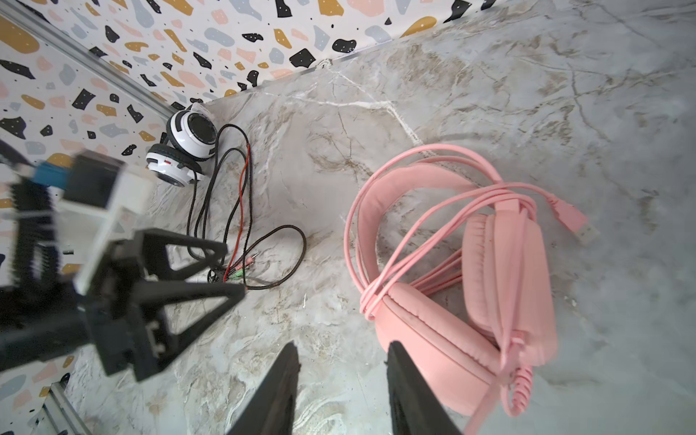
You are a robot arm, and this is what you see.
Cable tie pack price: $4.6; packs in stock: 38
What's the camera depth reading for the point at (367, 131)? 369 mm
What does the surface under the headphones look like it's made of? Marble, or a marble-look material
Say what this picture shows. It shows robot grippers over a marble-look surface that holds a pink headset and a smaller white and black item with a tangled cable.
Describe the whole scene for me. A pink headset with its cable wrapped around it lies on a grey veined surface, and a smaller white and black item with a tangled dark cable sits farther back on the left. A black robot gripper reaches in from the left, and two dark gripper fingertips show at the bottom edge. The backdrop has a speckled pattern of orange, black, pink and grey patches on white.
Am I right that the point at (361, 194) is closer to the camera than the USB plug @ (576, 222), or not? No
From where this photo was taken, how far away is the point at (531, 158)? 251 mm
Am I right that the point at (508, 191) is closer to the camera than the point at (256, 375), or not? Yes
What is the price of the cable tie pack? The cable tie pack costs $4.6.
